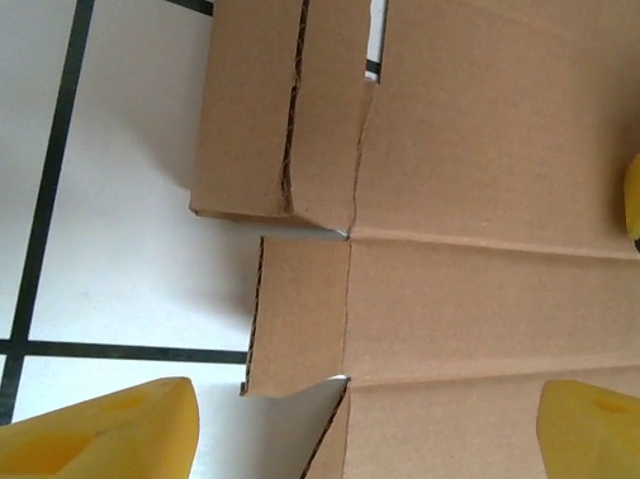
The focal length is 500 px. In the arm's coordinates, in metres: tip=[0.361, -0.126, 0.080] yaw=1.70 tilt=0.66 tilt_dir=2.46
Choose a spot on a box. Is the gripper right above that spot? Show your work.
Box: at (560, 46)
Going straight down, the gripper lands at: (278, 343)
Offset right in the picture: about 0.131 m
Offset up in the picture: about 0.105 m
Picture right, in the arm's axes = (cos(yaw), sin(yaw)) = (cos(1.70), sin(1.70)) = (-0.129, 0.992)
Picture up, in the arm's axes = (-sin(yaw), cos(yaw)) = (-0.992, -0.129)
Move = offset right * picture right + offset up * picture up = 0.131 * (-0.129, 0.992) + 0.105 * (-0.992, -0.129) = (-0.121, 0.116) m
New position = tip + move = (0.361, -0.126) + (-0.121, 0.116) = (0.240, -0.010) m
Length of the move = sqrt((-0.121)^2 + 0.116^2) = 0.168 m
Lined up (within 0.02 m)? 0.168 >= 0.02, so no
